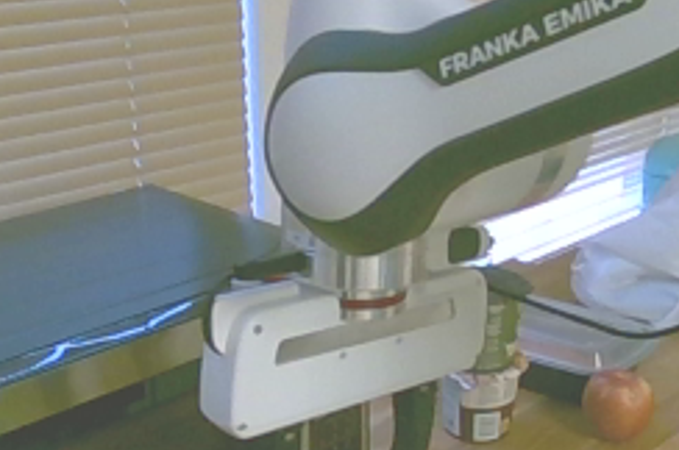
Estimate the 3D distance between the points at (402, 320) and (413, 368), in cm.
3.3
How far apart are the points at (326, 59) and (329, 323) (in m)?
0.19
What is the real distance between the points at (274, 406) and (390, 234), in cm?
17.3
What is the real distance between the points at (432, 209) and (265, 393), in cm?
18.3
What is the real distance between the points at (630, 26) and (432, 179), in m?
0.10
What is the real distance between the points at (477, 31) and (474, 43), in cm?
0.4
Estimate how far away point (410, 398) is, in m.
0.71
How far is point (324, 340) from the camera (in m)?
0.64
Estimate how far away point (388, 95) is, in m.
0.46
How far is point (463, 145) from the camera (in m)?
0.44
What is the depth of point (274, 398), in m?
0.62
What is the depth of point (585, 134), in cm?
42.7
